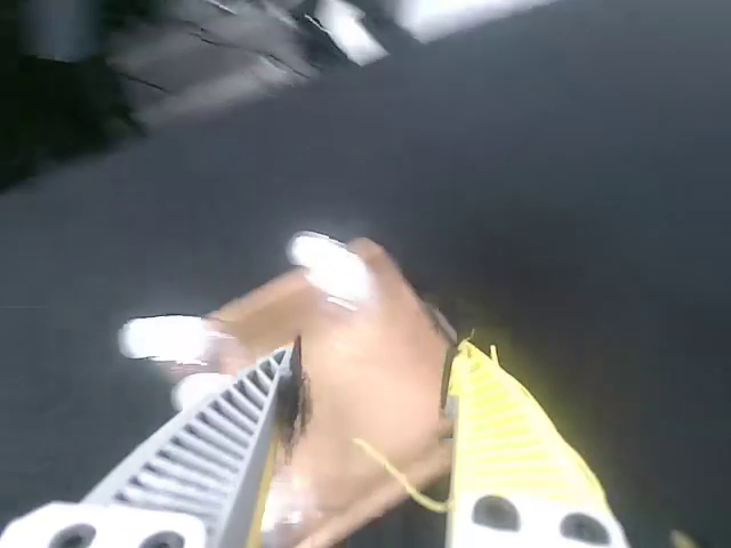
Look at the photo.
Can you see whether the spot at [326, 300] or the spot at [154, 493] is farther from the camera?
The farther one is the spot at [326, 300].
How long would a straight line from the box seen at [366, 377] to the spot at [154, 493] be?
approx 29.8 cm
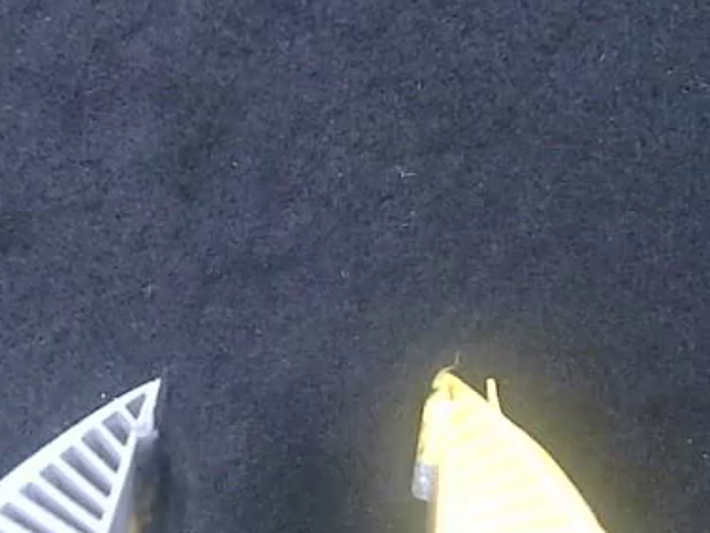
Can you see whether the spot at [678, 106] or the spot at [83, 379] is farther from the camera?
The farther one is the spot at [678, 106].
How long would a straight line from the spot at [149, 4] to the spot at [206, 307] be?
approx 6.9 cm
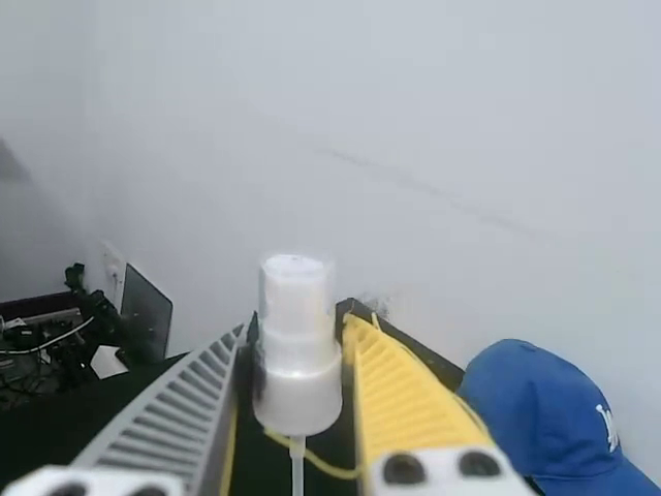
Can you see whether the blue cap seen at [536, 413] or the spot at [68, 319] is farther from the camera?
The farther one is the spot at [68, 319].
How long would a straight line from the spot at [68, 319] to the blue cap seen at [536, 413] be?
approx 186.7 cm
